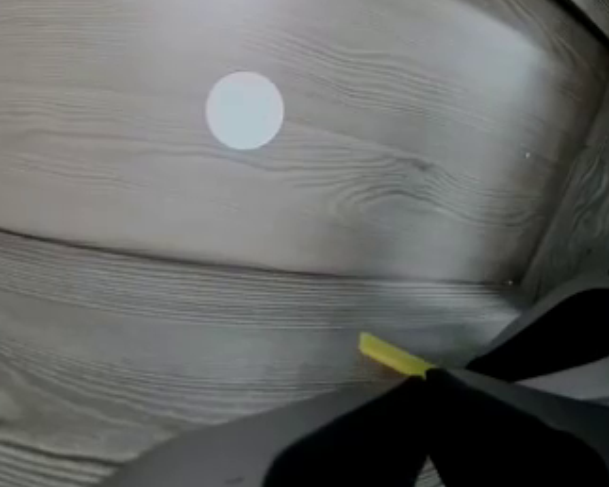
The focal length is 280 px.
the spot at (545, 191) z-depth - 20.1 centimeters
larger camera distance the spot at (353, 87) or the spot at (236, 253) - the spot at (236, 253)
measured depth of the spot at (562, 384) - 7.0 centimeters
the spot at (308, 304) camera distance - 19.7 centimeters
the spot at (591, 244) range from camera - 16.6 centimeters
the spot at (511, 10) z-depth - 13.0 centimeters
